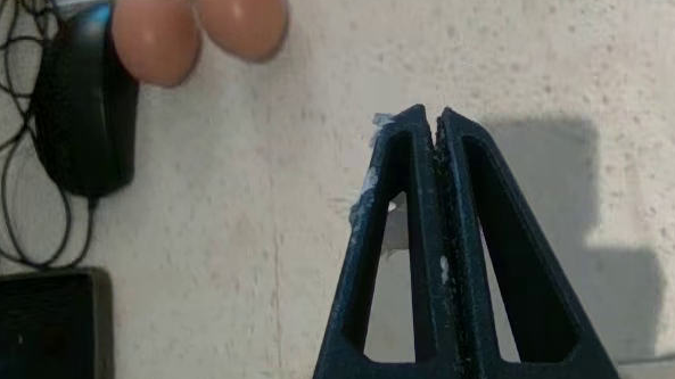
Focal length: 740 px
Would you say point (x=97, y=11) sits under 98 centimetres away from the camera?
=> yes
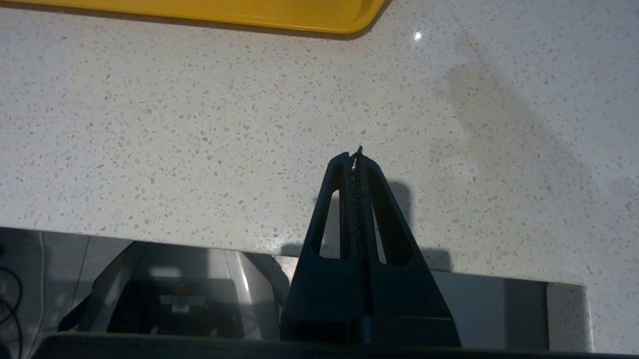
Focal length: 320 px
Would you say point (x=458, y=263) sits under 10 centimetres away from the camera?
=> no
